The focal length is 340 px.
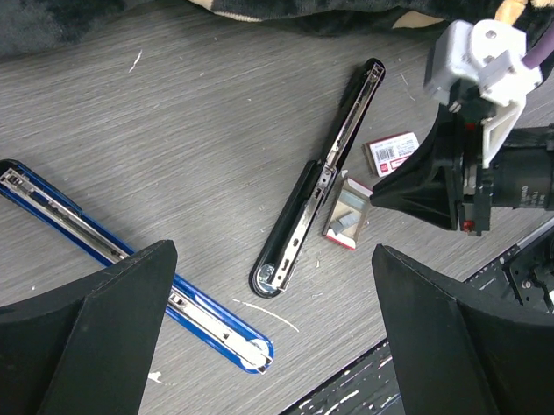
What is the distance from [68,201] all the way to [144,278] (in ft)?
0.683

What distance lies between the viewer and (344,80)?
15.73 inches

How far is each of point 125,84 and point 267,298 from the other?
0.810 ft

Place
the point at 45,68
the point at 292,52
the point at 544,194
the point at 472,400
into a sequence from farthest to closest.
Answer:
the point at 292,52
the point at 45,68
the point at 544,194
the point at 472,400

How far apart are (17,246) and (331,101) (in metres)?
0.334

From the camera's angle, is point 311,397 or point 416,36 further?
point 416,36

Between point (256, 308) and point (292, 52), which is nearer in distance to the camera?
point (256, 308)

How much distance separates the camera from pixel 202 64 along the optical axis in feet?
1.132

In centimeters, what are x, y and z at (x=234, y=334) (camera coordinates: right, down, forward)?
(-3.8, 11.4, 30.7)

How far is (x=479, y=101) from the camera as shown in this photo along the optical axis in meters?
0.171

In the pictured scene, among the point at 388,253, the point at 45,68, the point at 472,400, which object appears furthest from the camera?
the point at 45,68

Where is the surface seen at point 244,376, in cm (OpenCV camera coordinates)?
(-3.2, 16.5, 33.4)

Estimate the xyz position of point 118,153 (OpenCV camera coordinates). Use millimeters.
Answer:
(-144, -49, 313)

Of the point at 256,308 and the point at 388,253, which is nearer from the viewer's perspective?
the point at 388,253

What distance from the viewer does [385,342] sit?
39.0 centimetres

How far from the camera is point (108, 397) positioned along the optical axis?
9.0cm

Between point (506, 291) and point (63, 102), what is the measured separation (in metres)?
0.561

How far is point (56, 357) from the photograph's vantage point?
0.224 feet

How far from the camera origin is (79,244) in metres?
0.274

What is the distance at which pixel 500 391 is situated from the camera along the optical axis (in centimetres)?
6.7

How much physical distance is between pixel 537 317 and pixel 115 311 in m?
0.101

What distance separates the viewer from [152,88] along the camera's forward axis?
327 mm

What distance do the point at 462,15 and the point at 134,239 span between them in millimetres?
366
